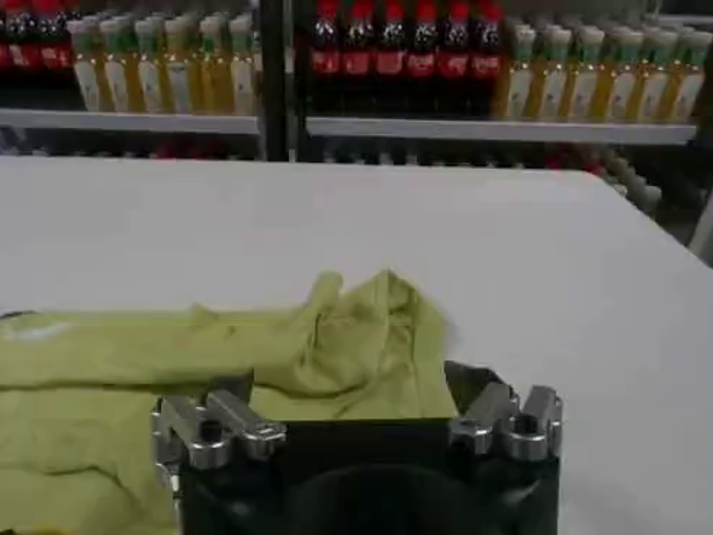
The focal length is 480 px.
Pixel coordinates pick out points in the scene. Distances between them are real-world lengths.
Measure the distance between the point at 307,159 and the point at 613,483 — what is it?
3.334 ft

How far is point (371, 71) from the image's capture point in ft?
3.59

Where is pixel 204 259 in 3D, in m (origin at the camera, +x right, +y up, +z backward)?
(-0.141, 0.007, -0.440)

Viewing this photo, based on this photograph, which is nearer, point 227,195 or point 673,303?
point 673,303

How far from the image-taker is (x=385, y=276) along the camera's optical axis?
14.72 inches

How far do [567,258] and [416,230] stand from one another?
0.490 ft

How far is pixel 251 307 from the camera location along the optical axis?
14.98 inches

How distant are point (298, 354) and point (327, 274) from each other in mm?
112

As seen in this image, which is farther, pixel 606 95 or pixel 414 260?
pixel 606 95

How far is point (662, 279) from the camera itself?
1.457ft

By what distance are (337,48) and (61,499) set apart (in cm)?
103.6

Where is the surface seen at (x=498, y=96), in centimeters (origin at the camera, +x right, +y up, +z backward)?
(32.6, 39.1, -112.0)

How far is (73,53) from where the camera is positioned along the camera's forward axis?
1.08 meters

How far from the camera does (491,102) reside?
1131 millimetres

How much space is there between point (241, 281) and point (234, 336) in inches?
3.30

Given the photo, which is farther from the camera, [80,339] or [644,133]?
[644,133]

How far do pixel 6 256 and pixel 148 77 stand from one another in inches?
31.77

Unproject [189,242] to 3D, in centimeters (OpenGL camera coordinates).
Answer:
(-16.4, 2.5, -46.6)

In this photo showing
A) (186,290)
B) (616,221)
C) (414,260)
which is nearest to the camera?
(186,290)

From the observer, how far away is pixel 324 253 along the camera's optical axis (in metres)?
0.46

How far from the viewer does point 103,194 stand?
55.8 centimetres

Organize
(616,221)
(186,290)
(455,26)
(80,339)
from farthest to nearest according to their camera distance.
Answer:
(455,26) > (616,221) > (186,290) > (80,339)

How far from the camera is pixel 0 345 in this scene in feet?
1.05
